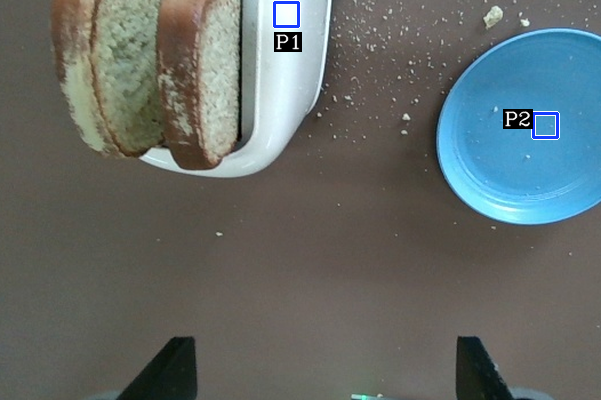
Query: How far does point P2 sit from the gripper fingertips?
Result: Approx. 354 mm.
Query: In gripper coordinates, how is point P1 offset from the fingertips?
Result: 31 mm left, 151 mm up, 113 mm forward.
